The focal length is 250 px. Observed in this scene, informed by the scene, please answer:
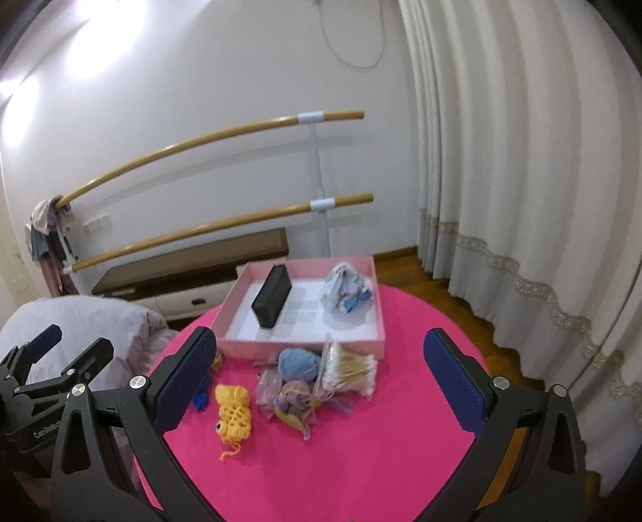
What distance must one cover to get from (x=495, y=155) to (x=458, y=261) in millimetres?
667

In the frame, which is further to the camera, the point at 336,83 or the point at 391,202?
the point at 391,202

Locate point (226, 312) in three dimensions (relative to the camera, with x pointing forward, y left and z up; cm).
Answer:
(45.1, 17.9, -10.2)

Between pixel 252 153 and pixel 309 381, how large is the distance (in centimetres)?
145.1

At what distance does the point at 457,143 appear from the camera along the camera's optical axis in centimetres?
114.9

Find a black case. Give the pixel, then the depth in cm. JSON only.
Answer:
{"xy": [272, 297], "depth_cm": 45.2}

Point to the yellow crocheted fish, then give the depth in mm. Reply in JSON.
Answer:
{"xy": [234, 414], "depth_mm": 250}

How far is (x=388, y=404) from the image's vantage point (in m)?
0.285

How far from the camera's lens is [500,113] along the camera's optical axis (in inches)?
28.08

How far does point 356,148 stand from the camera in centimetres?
155.3

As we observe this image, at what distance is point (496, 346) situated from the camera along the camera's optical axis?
3.488ft

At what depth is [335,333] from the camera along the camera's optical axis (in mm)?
417

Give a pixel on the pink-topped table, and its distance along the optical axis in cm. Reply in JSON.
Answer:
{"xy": [361, 442], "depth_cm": 24.2}

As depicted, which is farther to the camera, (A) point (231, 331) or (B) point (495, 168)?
(B) point (495, 168)

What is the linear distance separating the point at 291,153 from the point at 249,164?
0.276 meters

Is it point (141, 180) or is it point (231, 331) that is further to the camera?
point (141, 180)

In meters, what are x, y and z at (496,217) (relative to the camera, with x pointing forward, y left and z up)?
(0.940, -0.845, 0.198)

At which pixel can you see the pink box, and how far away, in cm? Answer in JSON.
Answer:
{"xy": [241, 289], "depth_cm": 52.8}

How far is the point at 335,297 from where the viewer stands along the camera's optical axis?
0.430 m

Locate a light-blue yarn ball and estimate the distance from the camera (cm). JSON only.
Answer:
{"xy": [299, 363], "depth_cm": 30.2}

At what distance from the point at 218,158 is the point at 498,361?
6.647 ft

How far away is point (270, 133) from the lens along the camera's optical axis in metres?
1.385
